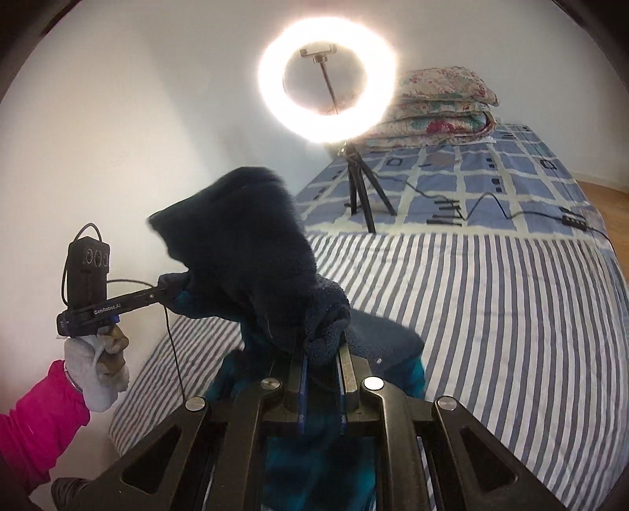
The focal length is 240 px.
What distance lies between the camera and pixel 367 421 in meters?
0.064

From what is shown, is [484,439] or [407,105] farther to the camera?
[407,105]

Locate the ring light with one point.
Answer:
(326, 80)

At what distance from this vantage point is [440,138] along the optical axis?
76.1 centimetres

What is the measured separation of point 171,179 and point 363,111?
50.9 cm

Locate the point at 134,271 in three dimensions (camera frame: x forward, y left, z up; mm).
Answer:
(496, 461, -5)

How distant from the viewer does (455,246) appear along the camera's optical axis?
0.390 m

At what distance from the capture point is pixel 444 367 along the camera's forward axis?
252 mm

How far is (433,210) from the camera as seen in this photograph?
506 mm

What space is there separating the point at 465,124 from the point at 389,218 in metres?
0.598

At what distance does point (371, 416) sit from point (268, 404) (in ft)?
0.110

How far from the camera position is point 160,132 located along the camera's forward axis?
19.01 inches

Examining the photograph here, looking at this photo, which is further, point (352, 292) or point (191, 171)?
point (191, 171)

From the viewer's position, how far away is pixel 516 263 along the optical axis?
0.305 metres

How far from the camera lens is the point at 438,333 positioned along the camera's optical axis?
0.954ft

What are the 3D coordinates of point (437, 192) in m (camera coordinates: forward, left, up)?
(0.554, -0.316, 0.202)

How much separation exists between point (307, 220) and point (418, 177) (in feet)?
1.185

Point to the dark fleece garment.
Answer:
[251, 251]

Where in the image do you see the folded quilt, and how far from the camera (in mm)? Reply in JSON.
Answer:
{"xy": [440, 105], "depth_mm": 663}
